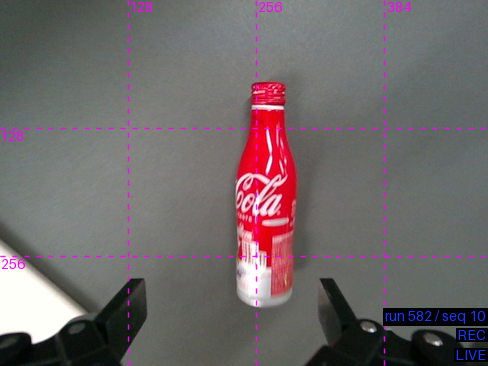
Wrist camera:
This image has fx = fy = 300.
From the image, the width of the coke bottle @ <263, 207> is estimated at 50 mm.
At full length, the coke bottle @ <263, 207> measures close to 180 mm.
